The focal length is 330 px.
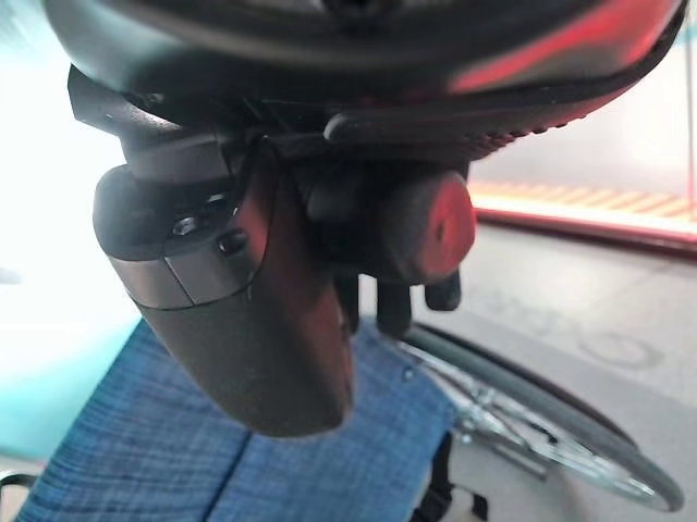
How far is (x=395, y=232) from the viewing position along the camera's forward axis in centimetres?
7.6

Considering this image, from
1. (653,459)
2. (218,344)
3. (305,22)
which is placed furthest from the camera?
(653,459)

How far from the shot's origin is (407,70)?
45mm

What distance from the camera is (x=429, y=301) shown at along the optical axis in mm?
127

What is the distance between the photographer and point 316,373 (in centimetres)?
7.6

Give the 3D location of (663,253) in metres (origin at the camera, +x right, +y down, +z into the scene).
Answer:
(0.697, -0.039, 0.709)

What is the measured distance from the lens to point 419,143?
6.8cm

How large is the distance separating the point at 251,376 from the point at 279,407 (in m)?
0.01

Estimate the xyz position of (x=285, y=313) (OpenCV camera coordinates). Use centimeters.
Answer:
(-1.2, 0.8, 6.5)

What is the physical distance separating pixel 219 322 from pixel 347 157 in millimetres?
48

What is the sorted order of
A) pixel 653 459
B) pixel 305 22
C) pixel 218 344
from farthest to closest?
pixel 653 459, pixel 218 344, pixel 305 22

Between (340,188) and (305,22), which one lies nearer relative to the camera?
(305,22)

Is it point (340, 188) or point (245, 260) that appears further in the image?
point (340, 188)

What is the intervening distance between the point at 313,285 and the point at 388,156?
3.5 centimetres

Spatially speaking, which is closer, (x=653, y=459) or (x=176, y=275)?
(x=176, y=275)

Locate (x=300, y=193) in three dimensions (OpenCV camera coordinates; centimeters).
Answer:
(-1.1, -1.9, 8.0)

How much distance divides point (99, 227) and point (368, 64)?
5.1 cm

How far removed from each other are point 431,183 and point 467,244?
0.02 m

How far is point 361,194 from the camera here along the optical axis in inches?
3.10

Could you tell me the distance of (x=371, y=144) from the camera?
70 mm

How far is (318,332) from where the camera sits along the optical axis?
0.08 metres

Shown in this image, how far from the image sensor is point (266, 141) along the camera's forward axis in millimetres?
62
